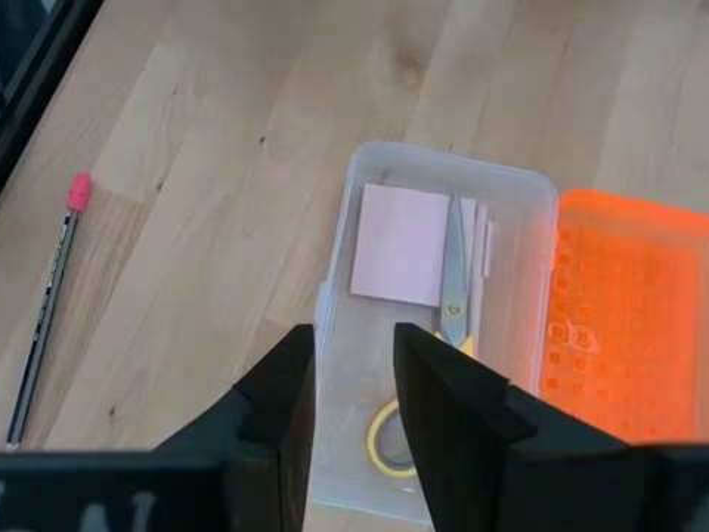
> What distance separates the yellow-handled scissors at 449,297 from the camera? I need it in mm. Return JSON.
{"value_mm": 325}
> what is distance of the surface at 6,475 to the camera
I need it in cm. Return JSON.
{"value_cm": 3}
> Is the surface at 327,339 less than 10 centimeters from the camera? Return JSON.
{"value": false}
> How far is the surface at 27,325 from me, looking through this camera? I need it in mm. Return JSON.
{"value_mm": 282}
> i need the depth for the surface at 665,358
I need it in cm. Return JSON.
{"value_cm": 34}
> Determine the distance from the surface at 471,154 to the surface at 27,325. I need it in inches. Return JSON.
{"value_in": 13}
